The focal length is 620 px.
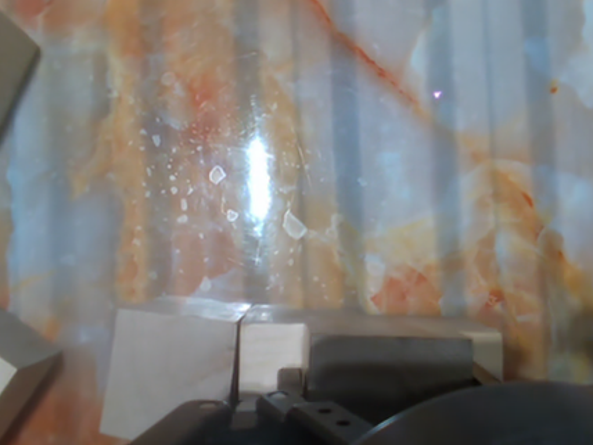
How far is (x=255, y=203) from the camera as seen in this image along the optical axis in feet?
0.964

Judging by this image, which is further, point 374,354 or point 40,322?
point 40,322

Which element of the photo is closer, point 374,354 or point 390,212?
point 374,354

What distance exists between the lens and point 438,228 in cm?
29.5

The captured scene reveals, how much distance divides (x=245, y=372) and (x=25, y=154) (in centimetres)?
15.1

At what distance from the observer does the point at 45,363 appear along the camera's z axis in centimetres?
27.0

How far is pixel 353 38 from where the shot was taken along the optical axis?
30.0 centimetres

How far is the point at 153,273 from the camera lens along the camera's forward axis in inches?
11.46

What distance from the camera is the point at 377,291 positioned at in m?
0.292

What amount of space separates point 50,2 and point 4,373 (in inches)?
6.88

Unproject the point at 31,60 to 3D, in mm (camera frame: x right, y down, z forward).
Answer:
(-126, -77, 295)

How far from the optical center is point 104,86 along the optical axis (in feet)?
0.972

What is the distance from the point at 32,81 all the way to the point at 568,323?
10.83 inches

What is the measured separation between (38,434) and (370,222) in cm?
18.3

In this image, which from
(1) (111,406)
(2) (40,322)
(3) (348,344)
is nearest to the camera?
(3) (348,344)

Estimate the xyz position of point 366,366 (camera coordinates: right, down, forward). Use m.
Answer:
(0.020, 0.041, 0.180)

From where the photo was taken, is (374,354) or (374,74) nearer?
(374,354)

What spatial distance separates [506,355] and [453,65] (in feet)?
0.448

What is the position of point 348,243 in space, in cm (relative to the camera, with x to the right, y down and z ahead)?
(2.4, 1.0, 29.3)

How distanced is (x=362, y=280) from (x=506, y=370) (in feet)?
0.252

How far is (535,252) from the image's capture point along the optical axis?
11.62 inches

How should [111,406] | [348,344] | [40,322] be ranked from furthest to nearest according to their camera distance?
[40,322]
[111,406]
[348,344]

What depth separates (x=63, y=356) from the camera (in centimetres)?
28.8
